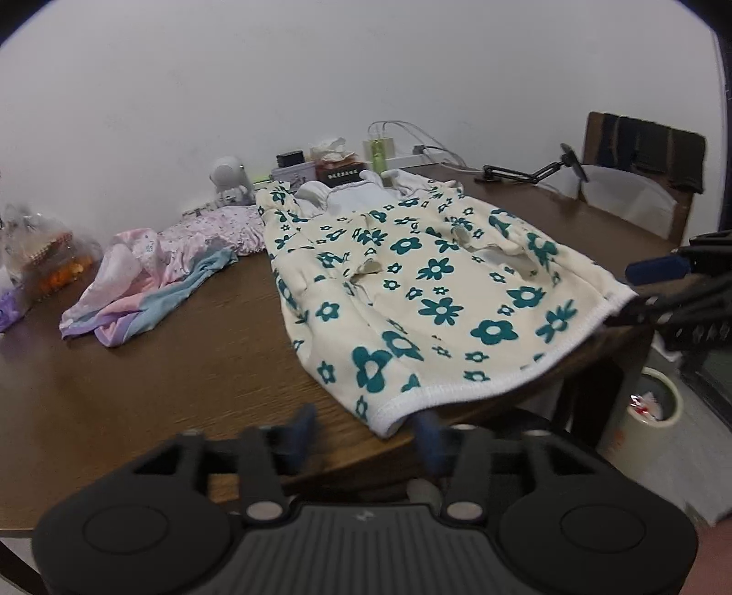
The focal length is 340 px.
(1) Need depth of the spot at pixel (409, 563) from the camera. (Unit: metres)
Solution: It's roughly 0.046 m from the lens.
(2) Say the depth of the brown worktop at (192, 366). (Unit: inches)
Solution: It's about 10.2 in away.
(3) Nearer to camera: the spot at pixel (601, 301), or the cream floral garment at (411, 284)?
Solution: Should be the spot at pixel (601, 301).
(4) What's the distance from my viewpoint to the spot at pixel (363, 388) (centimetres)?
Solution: The camera is 17.8 cm from the spot at pixel (363, 388).
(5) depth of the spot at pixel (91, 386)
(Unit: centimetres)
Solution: It's roughly 25.5 cm from the lens.
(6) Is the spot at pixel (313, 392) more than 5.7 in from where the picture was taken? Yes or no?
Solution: yes
